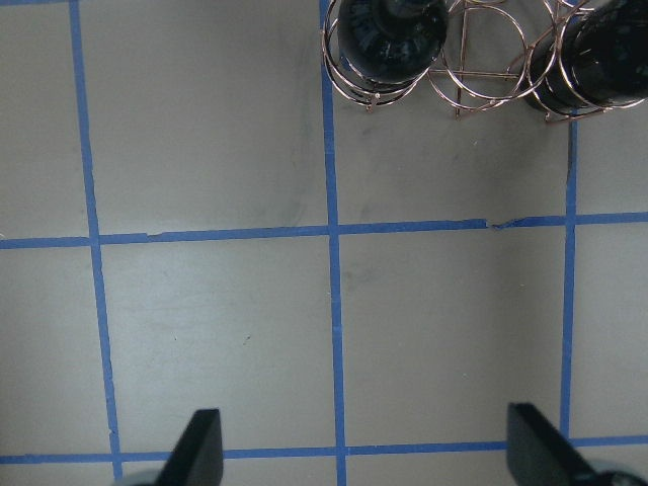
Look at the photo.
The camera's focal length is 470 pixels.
- Now determine: the point at 608,69 or the point at 476,60, which is farther from the camera?
- The point at 476,60.
- Now determine: the point at 184,229 or the point at 581,105, which is farther from the camera?
- The point at 184,229.
- The point at 184,229 and the point at 128,94: distance in centimeters?
- Straight line: 14.3 centimeters.
